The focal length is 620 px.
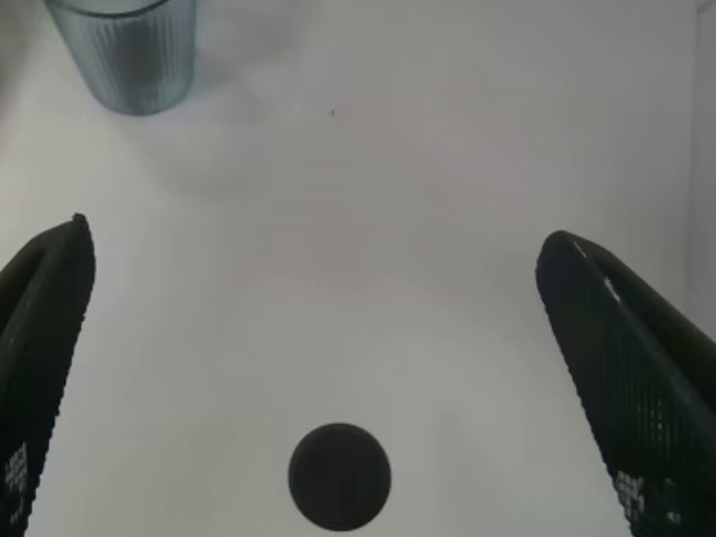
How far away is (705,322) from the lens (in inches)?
16.18

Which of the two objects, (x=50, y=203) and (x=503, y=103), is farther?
(x=503, y=103)

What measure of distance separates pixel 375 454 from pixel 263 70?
0.839ft

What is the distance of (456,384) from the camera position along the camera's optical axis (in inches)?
15.06

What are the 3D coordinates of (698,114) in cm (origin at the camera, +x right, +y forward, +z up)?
(23.5, 46.5, 10.8)

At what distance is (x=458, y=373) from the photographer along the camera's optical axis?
1.262ft

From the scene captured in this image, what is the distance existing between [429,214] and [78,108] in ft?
0.78

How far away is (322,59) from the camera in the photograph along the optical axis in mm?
419

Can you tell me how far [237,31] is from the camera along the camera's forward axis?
0.41 metres

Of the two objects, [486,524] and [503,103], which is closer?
[486,524]

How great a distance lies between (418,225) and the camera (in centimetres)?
40.3

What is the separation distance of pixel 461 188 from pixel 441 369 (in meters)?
0.12

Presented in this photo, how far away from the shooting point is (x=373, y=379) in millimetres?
372

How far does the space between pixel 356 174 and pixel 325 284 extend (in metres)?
0.08

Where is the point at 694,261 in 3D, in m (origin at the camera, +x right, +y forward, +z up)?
(0.216, 0.432, 0.004)

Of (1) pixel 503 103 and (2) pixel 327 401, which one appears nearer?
(2) pixel 327 401

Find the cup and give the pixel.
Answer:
(114, 12)

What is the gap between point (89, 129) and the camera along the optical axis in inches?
14.61
